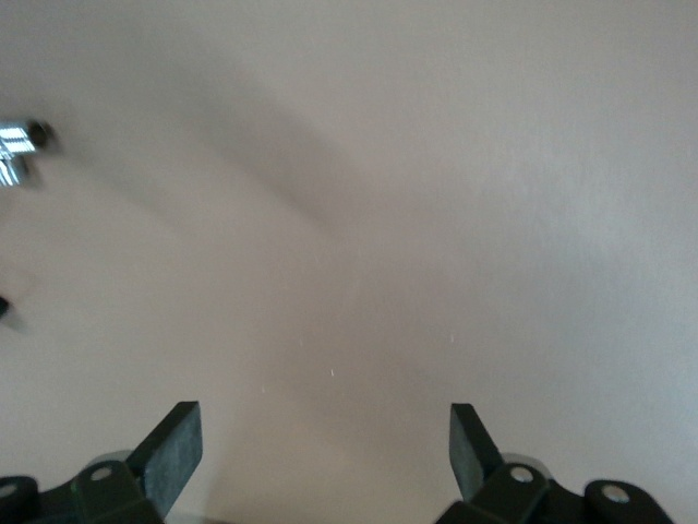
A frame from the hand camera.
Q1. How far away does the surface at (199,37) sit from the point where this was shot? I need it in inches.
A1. 9.3

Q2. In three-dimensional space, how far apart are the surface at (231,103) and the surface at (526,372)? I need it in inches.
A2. 11.1

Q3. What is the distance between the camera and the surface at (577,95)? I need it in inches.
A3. 9.5

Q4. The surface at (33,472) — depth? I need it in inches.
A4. 15.5

